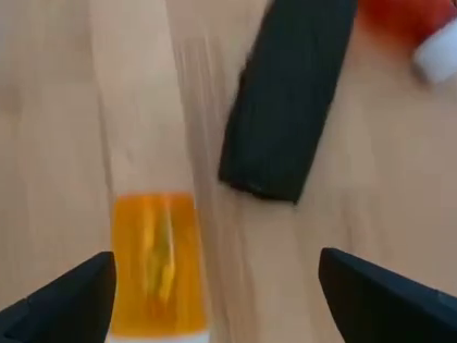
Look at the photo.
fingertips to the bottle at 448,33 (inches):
6.0
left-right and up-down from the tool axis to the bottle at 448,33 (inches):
right by 4.3, up by 2.8
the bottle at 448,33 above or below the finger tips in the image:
above
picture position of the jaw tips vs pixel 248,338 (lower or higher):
higher
